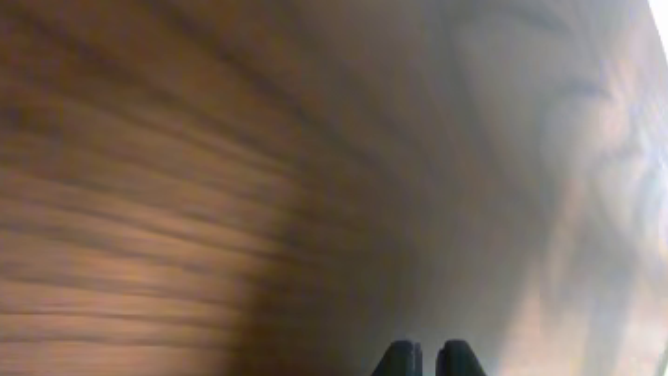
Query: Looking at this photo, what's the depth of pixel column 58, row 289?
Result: roughly 11.8cm
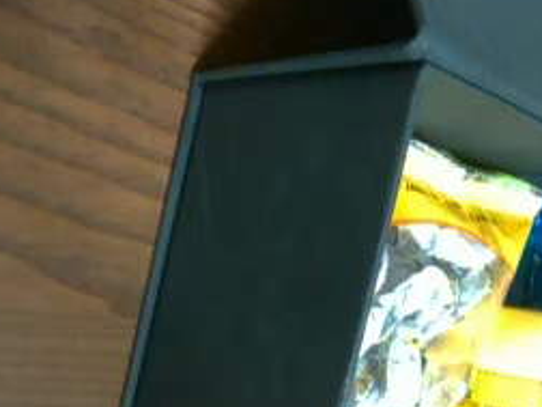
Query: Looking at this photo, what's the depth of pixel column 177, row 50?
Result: roughly 21.3cm
